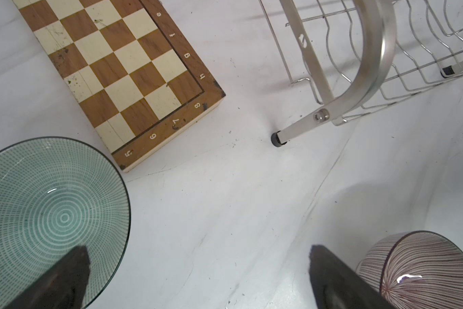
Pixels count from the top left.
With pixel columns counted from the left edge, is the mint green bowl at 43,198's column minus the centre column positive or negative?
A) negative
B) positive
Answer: A
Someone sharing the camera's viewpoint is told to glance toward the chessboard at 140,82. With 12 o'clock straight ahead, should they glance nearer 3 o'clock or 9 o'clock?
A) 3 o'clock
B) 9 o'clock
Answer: B
